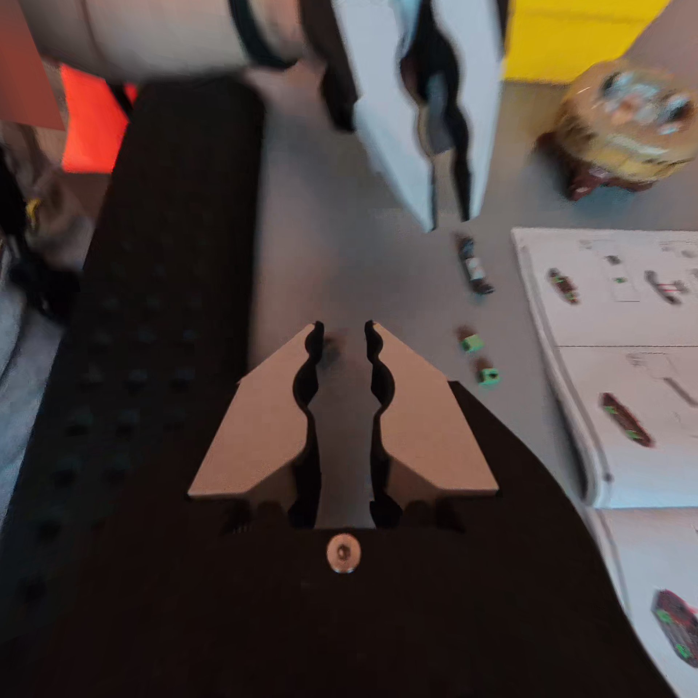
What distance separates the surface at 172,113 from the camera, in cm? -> 22.4 centimeters
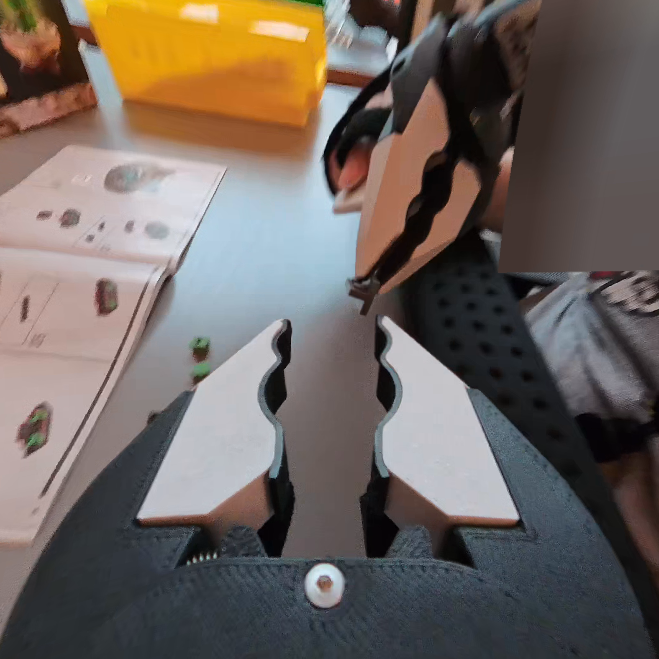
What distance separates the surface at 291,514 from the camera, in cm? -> 16.9 centimeters
